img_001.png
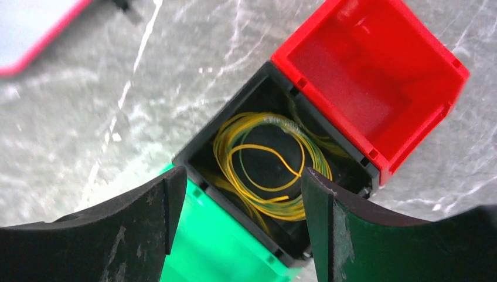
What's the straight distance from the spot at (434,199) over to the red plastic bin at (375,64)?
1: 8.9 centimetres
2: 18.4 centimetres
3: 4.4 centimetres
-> 2
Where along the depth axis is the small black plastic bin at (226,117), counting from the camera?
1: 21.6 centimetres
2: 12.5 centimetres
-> 1
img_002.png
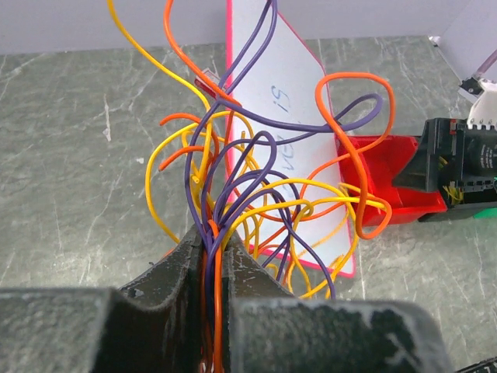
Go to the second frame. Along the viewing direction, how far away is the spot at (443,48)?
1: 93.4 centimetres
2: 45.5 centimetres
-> 1
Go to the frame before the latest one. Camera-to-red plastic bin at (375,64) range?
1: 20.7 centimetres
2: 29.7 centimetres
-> 2
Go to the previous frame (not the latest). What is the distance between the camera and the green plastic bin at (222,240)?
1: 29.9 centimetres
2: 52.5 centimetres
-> 1
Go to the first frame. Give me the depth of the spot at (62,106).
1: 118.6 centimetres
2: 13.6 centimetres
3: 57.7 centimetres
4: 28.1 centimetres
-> 4
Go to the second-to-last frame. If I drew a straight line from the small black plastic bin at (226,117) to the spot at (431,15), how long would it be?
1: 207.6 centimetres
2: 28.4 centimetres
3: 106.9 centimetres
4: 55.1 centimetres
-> 2
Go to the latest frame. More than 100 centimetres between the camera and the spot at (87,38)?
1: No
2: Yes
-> 1
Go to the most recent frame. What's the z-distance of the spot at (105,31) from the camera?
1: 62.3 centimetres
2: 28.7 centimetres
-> 1
